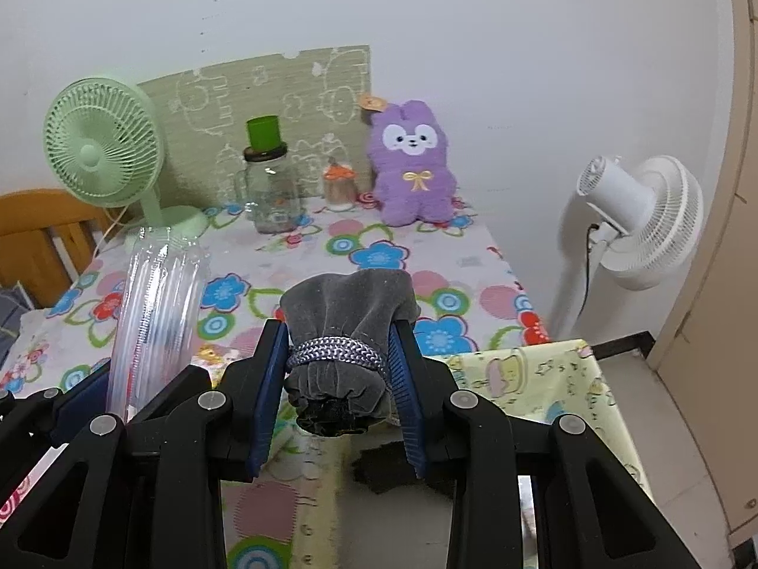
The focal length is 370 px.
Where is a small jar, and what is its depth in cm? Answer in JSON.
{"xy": [338, 186], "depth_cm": 62.1}
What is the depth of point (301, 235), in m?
0.588
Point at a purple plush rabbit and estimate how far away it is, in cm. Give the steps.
Pixel: (411, 171)
Edges: (374, 168), (446, 158)
Apparent span = √((446 - 374)² + (168 - 158)²) = 73 px
Actual span ≈ 12.0 cm
Depth = focal length × actual span / apparent span = 370 × 12.0 / 73 = 60.8 cm
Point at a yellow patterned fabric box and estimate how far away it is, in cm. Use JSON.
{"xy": [547, 372], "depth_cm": 22.3}
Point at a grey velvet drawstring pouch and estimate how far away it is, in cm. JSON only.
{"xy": [346, 337], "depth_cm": 10.7}
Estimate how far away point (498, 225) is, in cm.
75.0
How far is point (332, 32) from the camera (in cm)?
56.5
